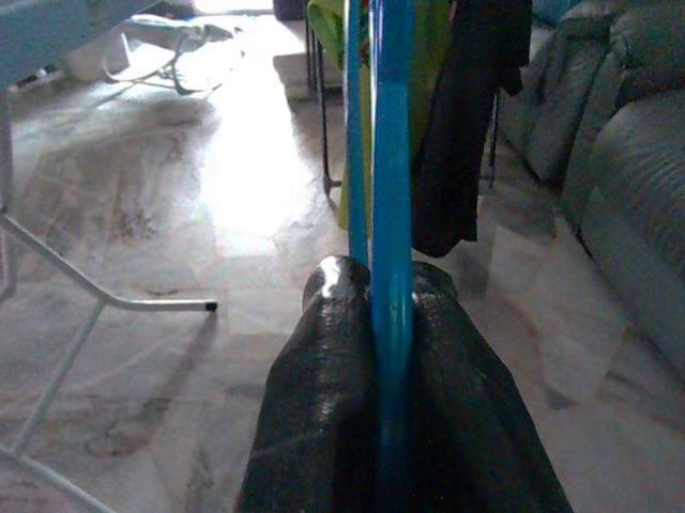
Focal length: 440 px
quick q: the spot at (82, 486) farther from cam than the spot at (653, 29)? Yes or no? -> No.
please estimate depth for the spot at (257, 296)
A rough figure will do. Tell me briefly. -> Around 105 centimeters.
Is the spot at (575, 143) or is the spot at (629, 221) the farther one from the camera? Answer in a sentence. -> My answer is the spot at (575, 143).
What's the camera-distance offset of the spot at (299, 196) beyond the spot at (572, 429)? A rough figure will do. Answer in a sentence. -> It's 54 centimeters deeper.
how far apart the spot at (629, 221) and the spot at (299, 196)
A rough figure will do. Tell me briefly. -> Estimated: 90 centimeters.
